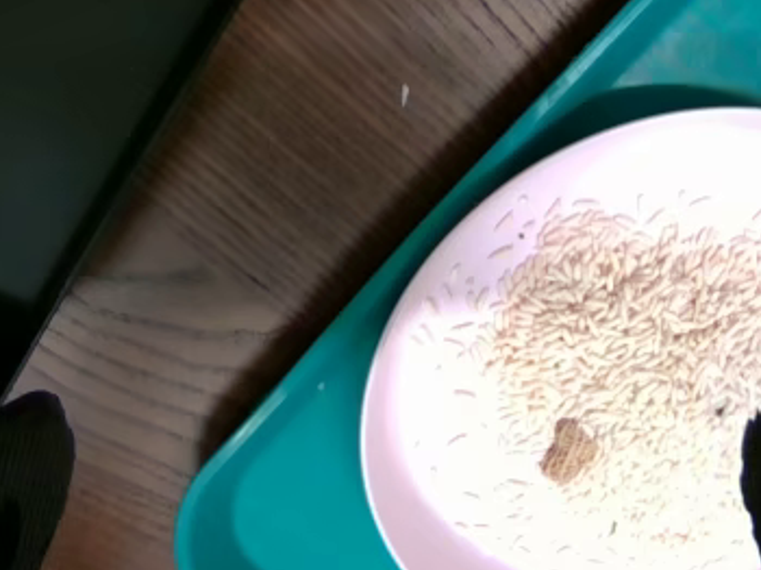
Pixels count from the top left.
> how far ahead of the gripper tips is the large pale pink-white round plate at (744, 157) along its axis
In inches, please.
4.0 inches
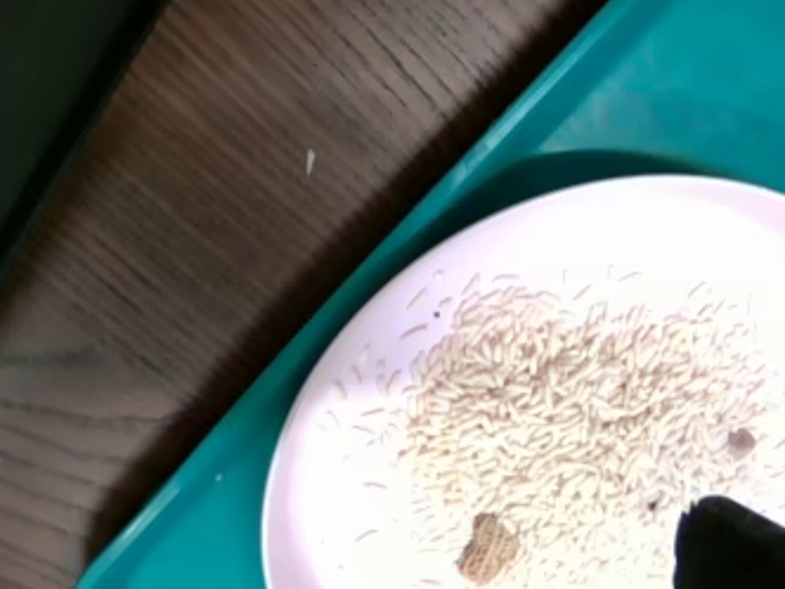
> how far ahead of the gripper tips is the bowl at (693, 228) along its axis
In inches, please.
4.2 inches
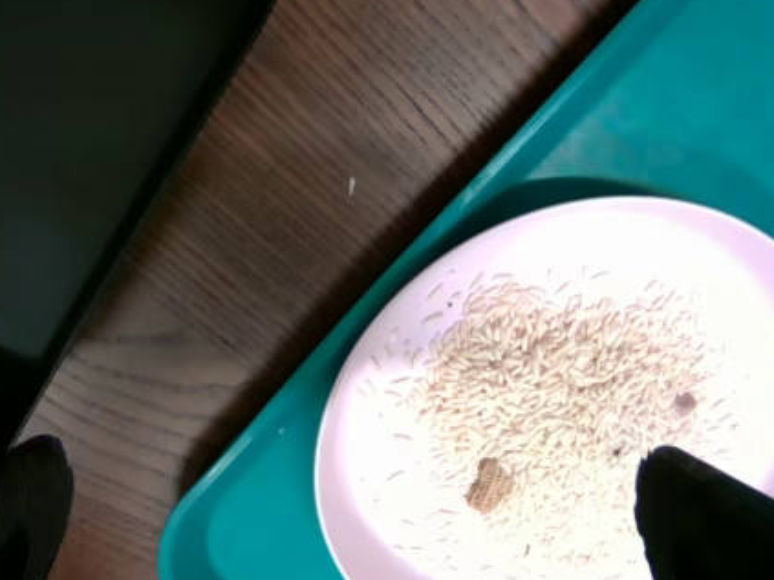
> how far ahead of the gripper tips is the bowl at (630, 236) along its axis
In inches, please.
4.0 inches
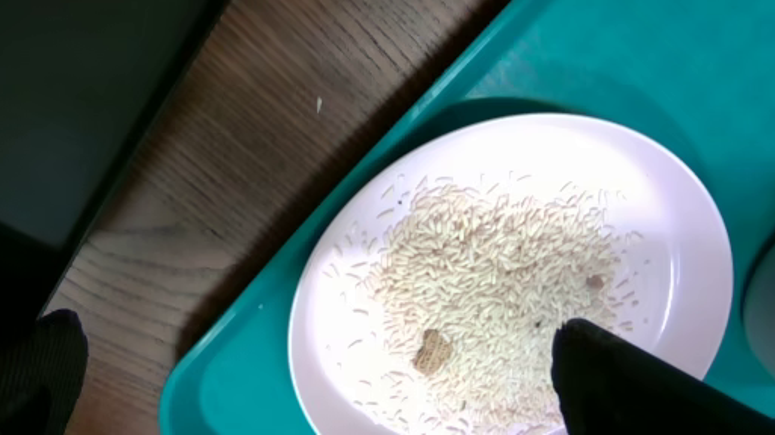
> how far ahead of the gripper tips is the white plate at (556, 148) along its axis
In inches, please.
4.2 inches
